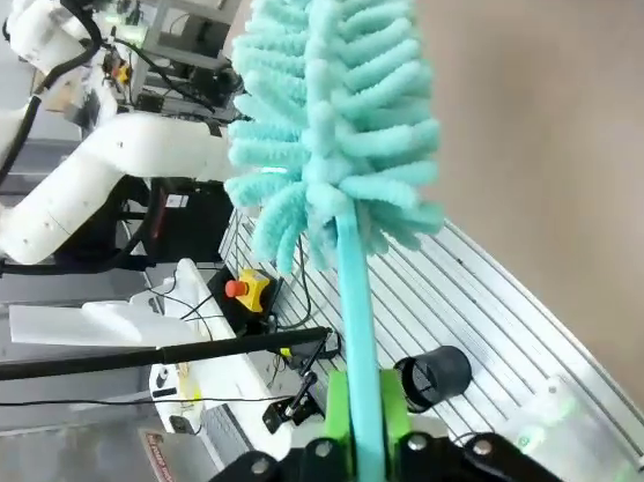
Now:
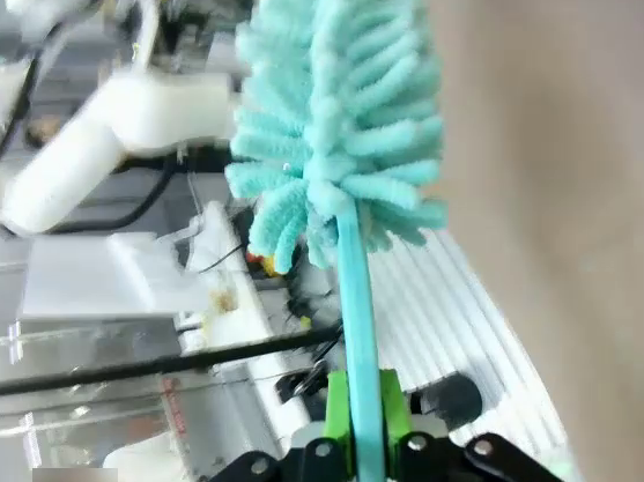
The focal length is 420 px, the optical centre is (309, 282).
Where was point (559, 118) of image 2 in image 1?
[488, 85]
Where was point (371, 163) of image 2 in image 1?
moved
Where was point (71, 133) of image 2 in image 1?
[67, 166]
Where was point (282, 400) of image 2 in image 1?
[271, 431]
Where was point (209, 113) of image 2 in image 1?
[195, 150]
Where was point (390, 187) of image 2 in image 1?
moved
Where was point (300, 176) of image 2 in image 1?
moved
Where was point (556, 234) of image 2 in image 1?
[504, 164]
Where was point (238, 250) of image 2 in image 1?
[212, 298]
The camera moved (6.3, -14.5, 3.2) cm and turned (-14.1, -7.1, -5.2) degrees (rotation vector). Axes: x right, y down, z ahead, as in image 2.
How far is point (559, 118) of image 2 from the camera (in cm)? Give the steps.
Match in image 1: (488, 85)
Lens distortion: too large to triangulate
Depth ~ 26.0 cm
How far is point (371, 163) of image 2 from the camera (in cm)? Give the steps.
Match in image 1: it moved, so can't triangulate
Depth ~ 14.0 cm
